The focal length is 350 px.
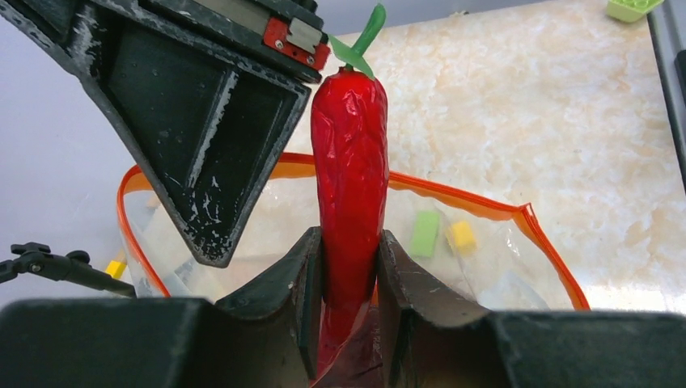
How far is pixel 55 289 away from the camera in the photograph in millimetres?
498

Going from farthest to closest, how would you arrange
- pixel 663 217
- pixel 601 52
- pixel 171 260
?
pixel 171 260
pixel 601 52
pixel 663 217

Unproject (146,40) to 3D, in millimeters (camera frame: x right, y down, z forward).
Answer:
(-61, -46, 104)

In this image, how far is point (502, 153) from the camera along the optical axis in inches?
16.66

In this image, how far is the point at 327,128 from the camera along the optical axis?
110 millimetres

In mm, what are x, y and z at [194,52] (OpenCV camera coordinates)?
(-47, -43, 107)

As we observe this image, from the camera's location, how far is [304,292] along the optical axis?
0.087 metres

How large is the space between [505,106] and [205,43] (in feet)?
1.438

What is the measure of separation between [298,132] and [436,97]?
223mm

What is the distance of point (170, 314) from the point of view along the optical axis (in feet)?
0.109

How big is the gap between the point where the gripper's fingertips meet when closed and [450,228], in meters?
0.257

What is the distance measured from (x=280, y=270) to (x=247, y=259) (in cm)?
40.1

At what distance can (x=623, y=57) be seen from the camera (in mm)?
431

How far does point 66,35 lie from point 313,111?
0.070 metres

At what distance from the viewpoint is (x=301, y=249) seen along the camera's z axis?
118 mm

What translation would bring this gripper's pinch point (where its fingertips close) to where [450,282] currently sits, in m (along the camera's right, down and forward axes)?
(0.106, 0.073, 0.216)

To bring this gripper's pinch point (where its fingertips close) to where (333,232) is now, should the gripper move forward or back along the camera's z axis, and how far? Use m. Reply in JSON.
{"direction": "back", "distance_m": 0.030}

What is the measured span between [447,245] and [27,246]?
1.363 feet

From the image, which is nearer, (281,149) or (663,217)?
(281,149)

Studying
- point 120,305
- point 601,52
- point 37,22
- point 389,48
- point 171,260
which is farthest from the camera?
point 389,48

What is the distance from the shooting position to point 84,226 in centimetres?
52.9

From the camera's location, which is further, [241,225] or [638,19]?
[638,19]

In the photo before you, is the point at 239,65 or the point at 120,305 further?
the point at 239,65

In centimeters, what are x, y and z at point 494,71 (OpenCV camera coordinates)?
(20.7, -17.4, 49.4)

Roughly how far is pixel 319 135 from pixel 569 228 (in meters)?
0.341

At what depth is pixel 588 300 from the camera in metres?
0.315

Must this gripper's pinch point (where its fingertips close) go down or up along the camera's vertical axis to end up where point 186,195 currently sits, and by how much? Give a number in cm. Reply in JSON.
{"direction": "up", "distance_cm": 1.9}
